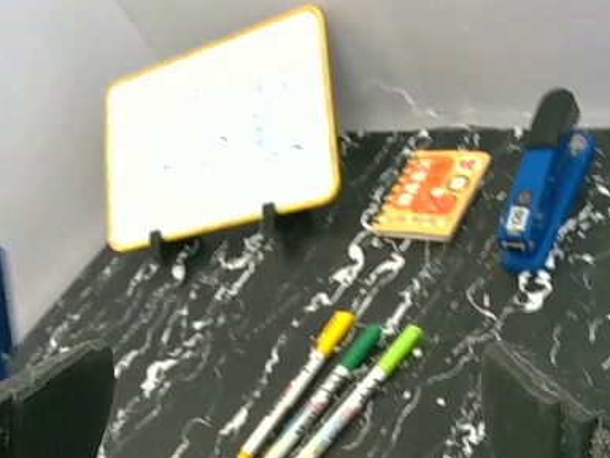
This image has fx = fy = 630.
Question: Compute the depth difference, the surface at column 208, row 147 minus the surface at column 348, row 455. Report lengths in inches. A rough figure will do.
Answer: Around 11 in, I think.

Question: Compute the depth difference, the surface at column 196, row 150 minus the surface at column 210, row 454. Report lengths in inches. A rough figure will do.
Answer: Around 9 in, I think.

Question: Compute the depth difference, the surface at column 453, row 170 minus the surface at column 420, row 382. Report lengths in inches. A rough figure will do.
Answer: Around 5 in, I think.

